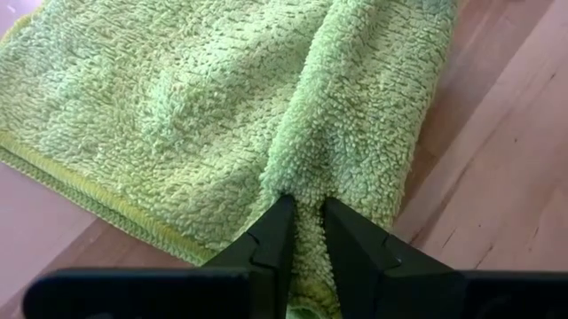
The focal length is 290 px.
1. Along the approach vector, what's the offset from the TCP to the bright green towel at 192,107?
1.1 cm
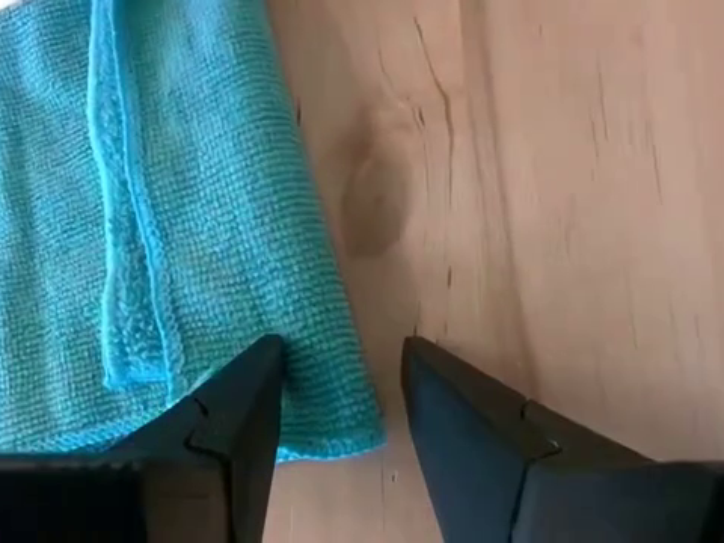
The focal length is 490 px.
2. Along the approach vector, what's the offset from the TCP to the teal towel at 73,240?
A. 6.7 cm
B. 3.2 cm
B. 3.2 cm
